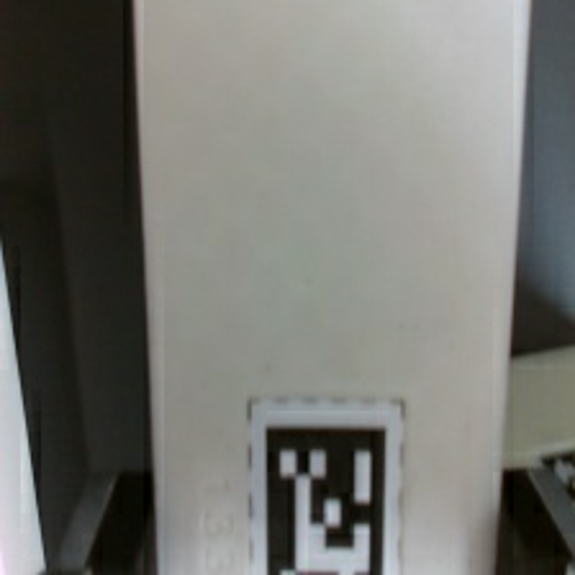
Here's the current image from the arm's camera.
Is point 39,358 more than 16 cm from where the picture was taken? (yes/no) Yes
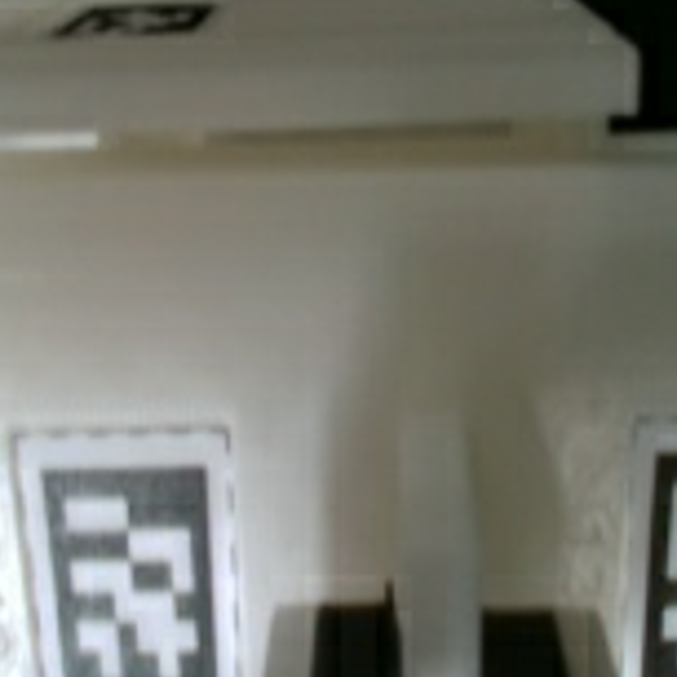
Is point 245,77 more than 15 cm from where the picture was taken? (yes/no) No
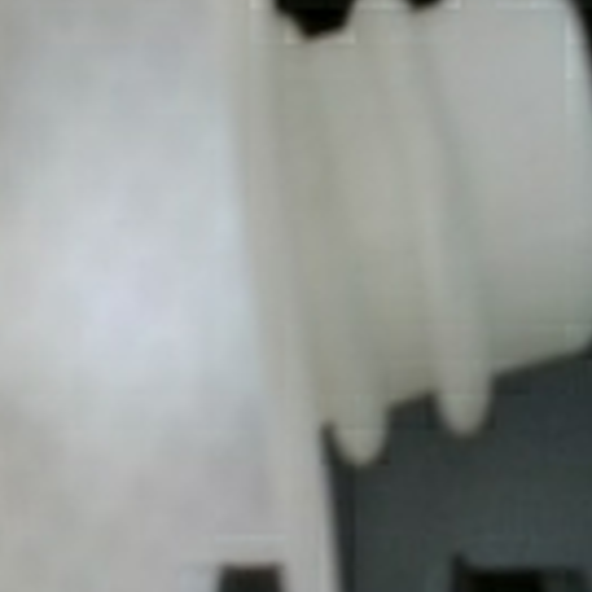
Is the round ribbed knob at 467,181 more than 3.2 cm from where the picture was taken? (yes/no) Yes
